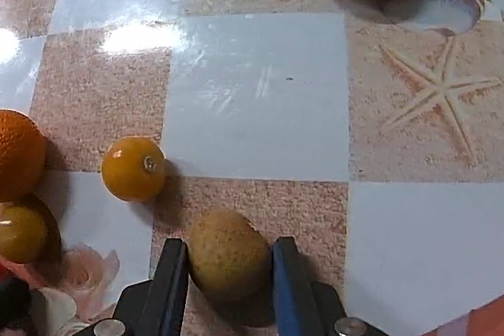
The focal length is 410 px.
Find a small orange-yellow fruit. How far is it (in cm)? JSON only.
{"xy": [134, 170], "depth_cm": 12.7}
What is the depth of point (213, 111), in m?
0.145
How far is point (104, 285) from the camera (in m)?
0.138
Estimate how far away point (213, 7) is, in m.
0.156
